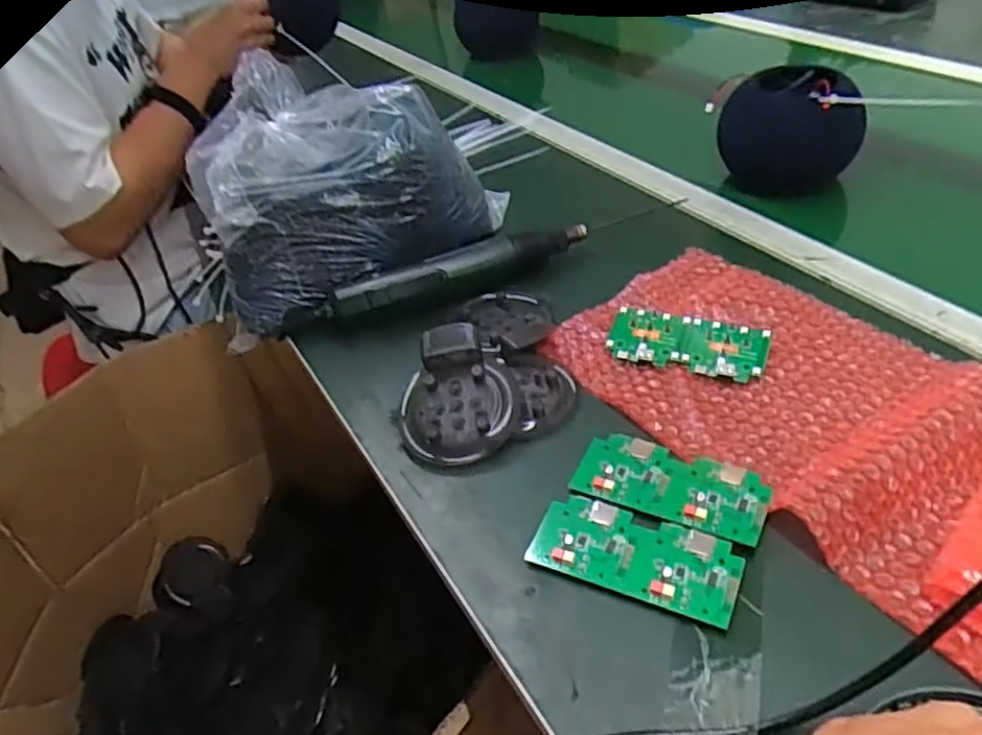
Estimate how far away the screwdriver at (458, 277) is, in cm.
62.3
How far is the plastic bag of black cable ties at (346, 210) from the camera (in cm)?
65.2
